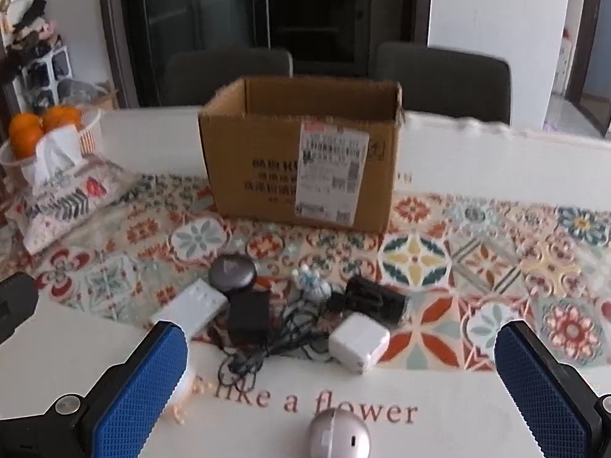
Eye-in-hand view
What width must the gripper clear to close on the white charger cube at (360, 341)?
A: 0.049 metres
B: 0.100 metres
A: 0.049 metres
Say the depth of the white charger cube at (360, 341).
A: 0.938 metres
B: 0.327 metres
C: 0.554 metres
B: 0.327 metres
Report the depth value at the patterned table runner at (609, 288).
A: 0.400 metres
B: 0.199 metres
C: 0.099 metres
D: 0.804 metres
A: 0.400 metres
